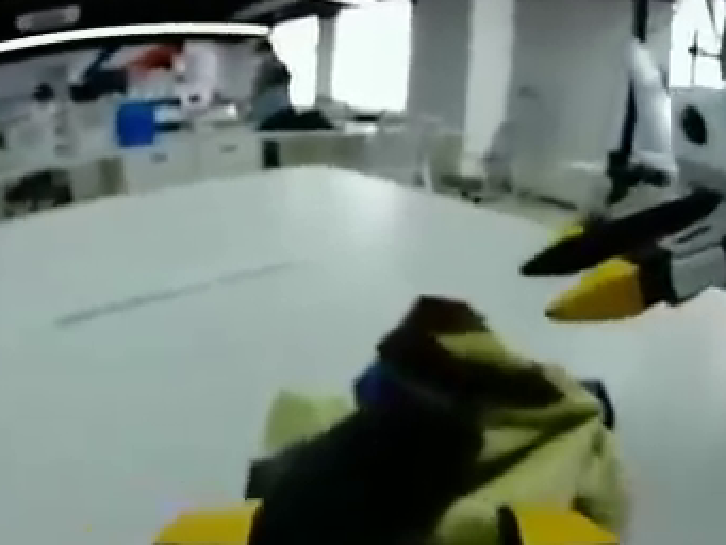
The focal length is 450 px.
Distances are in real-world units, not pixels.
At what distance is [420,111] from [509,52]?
1.107 m

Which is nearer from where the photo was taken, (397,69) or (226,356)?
(226,356)

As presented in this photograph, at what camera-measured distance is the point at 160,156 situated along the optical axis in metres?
2.061

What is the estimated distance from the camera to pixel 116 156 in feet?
6.370

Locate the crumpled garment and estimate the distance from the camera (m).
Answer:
(439, 467), 0.156 m

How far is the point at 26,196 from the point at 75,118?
7.896 ft

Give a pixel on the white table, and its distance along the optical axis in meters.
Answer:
[3, 435], 0.211 meters

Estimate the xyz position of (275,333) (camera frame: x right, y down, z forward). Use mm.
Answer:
(-71, 48, 358)

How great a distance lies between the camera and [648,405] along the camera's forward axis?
27.3 centimetres

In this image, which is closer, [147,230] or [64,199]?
[147,230]

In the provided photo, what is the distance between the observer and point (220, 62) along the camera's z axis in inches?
219.61

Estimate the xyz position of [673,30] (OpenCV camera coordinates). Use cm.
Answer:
(289.9, -241.2, 309.6)

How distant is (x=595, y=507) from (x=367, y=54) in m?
5.765

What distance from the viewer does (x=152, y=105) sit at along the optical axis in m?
2.081

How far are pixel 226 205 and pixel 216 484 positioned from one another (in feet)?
2.063

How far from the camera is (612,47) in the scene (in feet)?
11.764

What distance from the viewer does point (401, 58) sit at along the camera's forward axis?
15.817 ft

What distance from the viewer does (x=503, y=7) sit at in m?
3.730

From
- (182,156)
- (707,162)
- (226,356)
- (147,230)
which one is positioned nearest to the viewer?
(707,162)
